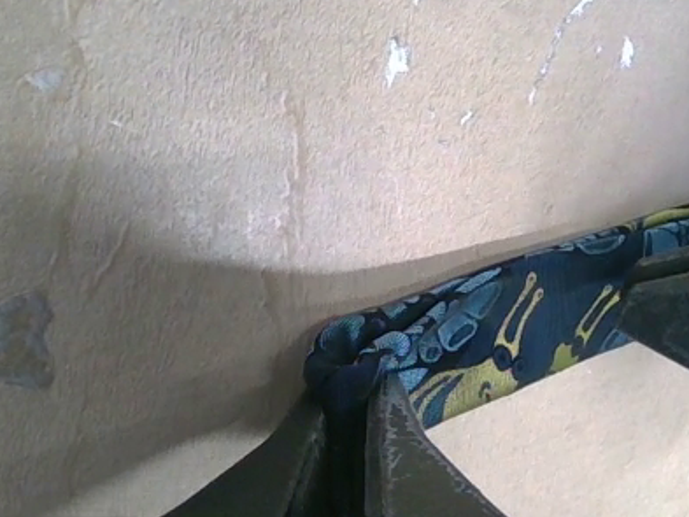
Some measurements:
The distance from the surface at column 237, row 379 to the surface at column 183, row 474 is 21 mm.
In this photo, of the surface at column 468, row 121 and the surface at column 0, row 93, the one closer to the camera is the surface at column 0, row 93.
Of the surface at column 260, row 151 and the surface at column 553, row 193, the lower depth value goes to the surface at column 260, row 151.
Looking through the camera, the surface at column 183, row 474 is about 149 mm away.
Of the surface at column 553, row 205 and the surface at column 237, row 379, the more distant from the viewpoint is the surface at column 553, row 205.
The surface at column 553, row 193 and the surface at column 553, row 205 are 3 mm apart.
